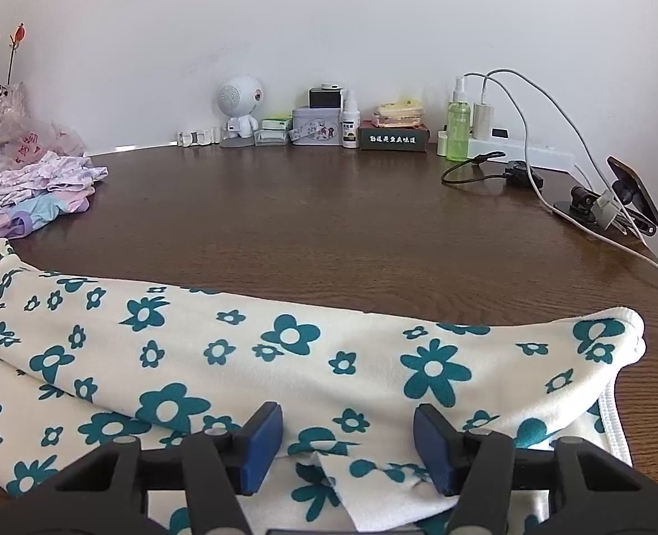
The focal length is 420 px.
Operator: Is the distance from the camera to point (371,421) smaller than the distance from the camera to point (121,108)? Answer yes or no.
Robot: yes
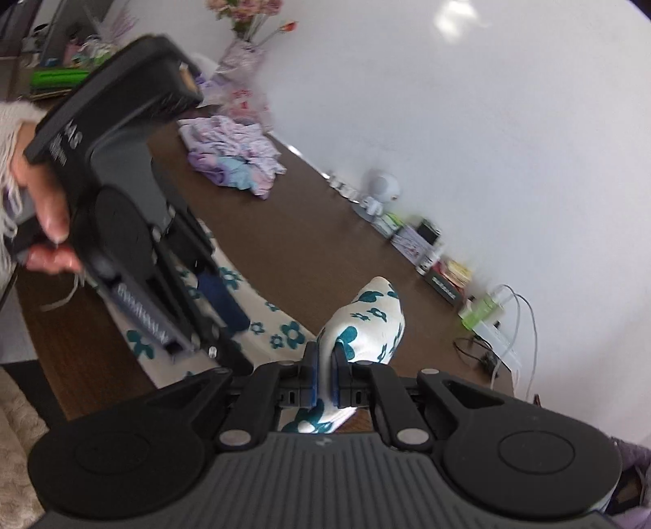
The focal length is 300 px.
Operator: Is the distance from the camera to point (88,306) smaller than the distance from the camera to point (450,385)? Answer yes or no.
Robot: no
